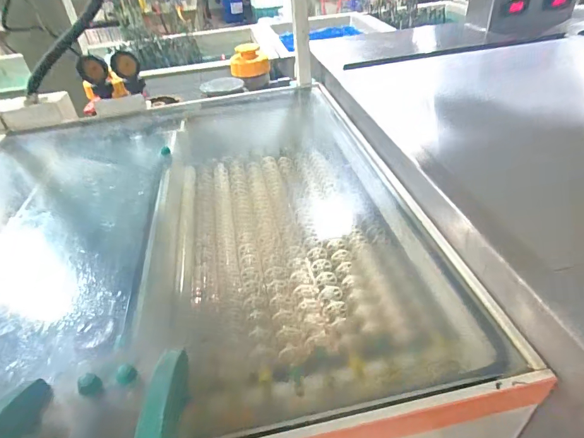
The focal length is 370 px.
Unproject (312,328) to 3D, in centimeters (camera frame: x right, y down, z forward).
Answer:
(3.3, 18.0, 61.3)

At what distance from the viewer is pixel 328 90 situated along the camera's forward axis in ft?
3.359

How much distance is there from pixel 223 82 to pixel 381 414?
1.029 metres

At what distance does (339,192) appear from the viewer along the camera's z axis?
884 mm

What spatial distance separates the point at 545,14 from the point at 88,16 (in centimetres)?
134.3

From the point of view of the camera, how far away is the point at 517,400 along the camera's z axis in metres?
0.367

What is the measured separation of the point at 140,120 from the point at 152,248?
0.514m

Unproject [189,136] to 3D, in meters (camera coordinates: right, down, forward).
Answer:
(-0.278, -0.224, 1.015)

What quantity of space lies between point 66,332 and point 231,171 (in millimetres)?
603

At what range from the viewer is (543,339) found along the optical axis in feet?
1.290

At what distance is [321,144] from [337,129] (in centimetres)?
13.3

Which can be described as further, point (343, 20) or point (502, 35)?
point (343, 20)

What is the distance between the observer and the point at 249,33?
8.125ft

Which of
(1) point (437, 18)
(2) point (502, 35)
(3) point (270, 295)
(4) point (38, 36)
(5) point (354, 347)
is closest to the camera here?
(5) point (354, 347)

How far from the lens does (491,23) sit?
1143mm

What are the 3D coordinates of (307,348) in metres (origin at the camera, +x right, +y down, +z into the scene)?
(0.025, 0.203, 0.586)

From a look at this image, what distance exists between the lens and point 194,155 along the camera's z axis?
1.022 m

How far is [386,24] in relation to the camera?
245.6 centimetres

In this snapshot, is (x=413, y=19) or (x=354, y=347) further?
(x=413, y=19)

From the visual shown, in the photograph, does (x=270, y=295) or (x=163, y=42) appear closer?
(x=270, y=295)

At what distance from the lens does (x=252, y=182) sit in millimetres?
953

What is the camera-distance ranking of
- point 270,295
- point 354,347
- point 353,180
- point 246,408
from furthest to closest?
point 353,180, point 270,295, point 354,347, point 246,408

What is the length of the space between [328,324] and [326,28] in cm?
252.4
